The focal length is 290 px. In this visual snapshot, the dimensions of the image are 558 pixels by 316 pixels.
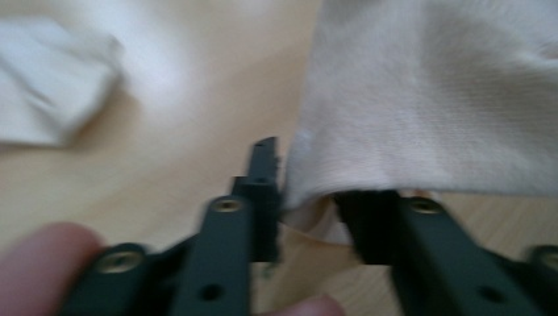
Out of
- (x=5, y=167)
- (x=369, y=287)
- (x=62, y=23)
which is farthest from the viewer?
(x=62, y=23)

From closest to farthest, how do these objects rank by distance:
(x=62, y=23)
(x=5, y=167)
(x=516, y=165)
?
1. (x=516, y=165)
2. (x=5, y=167)
3. (x=62, y=23)

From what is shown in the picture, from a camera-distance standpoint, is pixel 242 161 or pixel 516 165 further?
pixel 242 161

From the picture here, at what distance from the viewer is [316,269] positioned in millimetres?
126

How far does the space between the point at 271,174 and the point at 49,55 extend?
0.785ft

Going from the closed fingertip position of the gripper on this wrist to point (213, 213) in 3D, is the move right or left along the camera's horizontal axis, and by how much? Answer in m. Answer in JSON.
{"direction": "left", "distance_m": 0.026}

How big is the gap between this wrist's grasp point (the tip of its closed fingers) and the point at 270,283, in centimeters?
4.9

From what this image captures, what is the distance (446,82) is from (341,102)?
0.030m

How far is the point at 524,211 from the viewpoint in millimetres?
149

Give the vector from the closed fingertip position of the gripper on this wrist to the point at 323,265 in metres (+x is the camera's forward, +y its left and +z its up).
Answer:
(0.014, -0.010, -0.040)

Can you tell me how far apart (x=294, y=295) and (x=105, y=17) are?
0.294 metres

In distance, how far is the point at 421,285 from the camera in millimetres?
62

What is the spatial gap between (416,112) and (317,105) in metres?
0.031

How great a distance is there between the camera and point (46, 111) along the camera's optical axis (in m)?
0.182

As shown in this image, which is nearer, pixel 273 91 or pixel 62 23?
pixel 273 91

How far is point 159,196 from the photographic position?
147 mm

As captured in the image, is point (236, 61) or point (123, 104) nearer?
point (123, 104)

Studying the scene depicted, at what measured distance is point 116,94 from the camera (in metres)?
0.197

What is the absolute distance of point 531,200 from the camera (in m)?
0.153

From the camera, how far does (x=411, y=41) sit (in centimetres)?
9.0

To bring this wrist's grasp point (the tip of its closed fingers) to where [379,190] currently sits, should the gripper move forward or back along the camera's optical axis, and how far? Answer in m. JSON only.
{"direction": "back", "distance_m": 0.035}

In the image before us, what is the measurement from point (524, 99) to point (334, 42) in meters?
0.059

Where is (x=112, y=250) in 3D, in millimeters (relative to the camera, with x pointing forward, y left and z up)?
(63, 37, -20)

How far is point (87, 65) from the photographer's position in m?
0.217

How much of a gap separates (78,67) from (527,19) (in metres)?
0.262

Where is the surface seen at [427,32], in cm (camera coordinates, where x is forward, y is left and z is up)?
(8.9, -4.6, 3.9)

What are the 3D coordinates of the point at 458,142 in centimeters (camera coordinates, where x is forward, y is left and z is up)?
(7.7, -4.9, 0.4)
